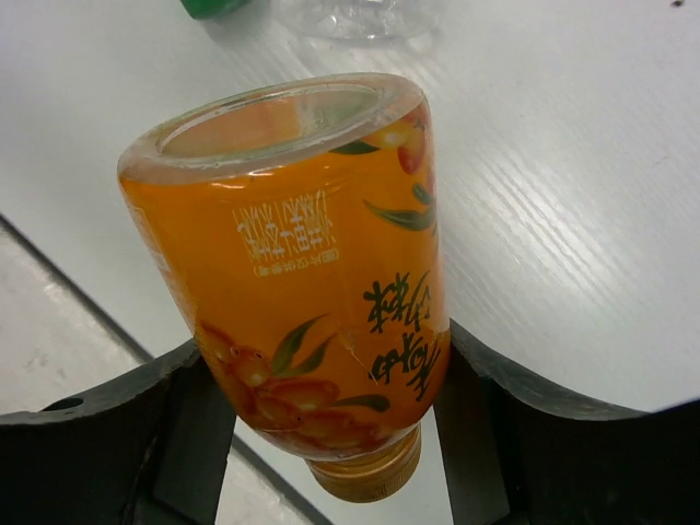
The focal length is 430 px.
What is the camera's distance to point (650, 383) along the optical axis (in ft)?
0.667

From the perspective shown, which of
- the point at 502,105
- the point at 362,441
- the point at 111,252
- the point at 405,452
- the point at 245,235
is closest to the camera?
the point at 245,235

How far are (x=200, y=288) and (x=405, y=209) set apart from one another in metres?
0.041

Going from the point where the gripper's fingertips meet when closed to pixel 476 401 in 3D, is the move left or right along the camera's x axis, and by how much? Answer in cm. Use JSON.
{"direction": "right", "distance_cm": 3.0}

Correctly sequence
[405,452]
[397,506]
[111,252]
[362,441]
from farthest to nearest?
[397,506], [111,252], [405,452], [362,441]

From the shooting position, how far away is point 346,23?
17.4 cm

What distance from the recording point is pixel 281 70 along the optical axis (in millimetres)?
181

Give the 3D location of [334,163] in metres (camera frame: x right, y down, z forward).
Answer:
(-0.003, -0.017, 0.070)

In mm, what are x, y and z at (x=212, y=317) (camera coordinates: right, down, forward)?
(-27, 10, 82)

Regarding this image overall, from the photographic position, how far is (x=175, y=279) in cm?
8.2

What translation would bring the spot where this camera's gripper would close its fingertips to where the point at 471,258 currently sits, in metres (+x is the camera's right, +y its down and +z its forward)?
(0.059, -0.022, 0.046)

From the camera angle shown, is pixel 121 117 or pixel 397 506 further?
pixel 397 506

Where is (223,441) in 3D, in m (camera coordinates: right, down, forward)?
(-0.035, 0.048, 0.118)

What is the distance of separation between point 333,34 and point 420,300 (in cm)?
13.4

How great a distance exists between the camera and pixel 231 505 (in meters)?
0.238

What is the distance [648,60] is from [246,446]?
25.7 centimetres

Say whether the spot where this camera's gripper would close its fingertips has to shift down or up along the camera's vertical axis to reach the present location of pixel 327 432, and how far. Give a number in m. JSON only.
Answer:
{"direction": "down", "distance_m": 0.017}

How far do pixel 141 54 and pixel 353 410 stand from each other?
177 mm

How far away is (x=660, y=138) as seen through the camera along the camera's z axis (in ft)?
0.576

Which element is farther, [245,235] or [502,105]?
[502,105]

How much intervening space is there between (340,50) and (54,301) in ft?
0.611

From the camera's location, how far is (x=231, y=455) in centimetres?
23.4

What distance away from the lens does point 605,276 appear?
192mm

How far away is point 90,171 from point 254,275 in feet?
0.549

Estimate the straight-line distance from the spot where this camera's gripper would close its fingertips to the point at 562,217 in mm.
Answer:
111

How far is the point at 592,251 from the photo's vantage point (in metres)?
0.190
